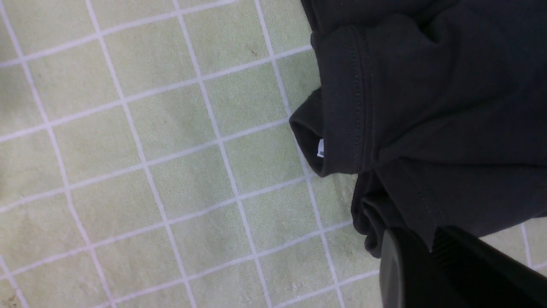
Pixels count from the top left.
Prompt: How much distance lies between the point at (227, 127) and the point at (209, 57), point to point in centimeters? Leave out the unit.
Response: 4.4

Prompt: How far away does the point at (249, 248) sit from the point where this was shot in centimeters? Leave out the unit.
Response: 25.3

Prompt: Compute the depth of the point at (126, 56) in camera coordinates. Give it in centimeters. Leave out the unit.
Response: 22.7

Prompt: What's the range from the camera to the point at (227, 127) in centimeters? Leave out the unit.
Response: 24.1

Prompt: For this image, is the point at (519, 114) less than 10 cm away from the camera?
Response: no

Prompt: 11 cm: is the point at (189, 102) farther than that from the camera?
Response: yes

